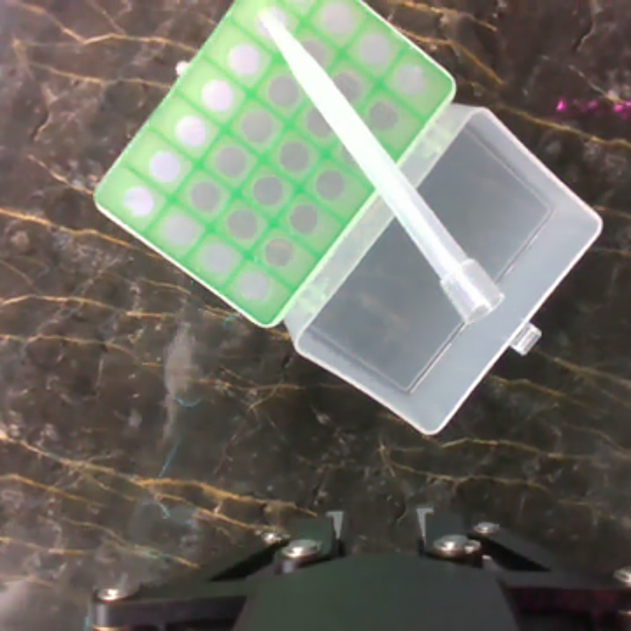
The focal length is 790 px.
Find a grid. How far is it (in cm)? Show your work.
Position in the image: (237, 186)
Edge pixels: (186, 70), (363, 208)
Span in the image = sqrt((363 - 186)^2 + (208 - 70)^2) = 224 px
Real span ≈ 8.5 cm
Distance from the camera = focal length * real span / span in the image = 790 * 8.5 / 224 = 30.0 cm
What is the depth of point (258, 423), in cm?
45.7
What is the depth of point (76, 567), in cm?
46.0
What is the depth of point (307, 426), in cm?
45.9
